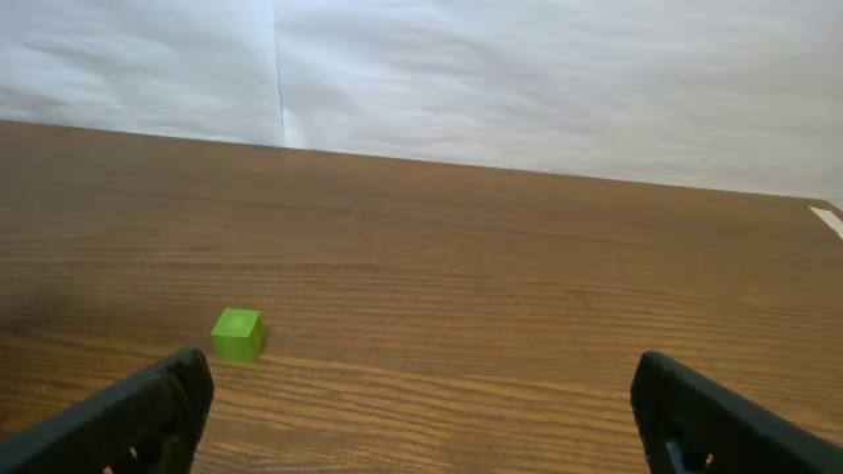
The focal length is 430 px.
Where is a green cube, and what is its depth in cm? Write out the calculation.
Pixel: (239, 335)
Edge pixels: (212, 335), (265, 335)
Apparent size = 265 − 212 = 53 px
Physical size ≈ 3.5 cm
Depth = focal length × physical size / apparent size = 430 × 3.5 / 53 = 28.4 cm
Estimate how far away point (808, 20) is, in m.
0.508
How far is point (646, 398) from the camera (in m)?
0.093
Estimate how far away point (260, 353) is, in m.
0.313
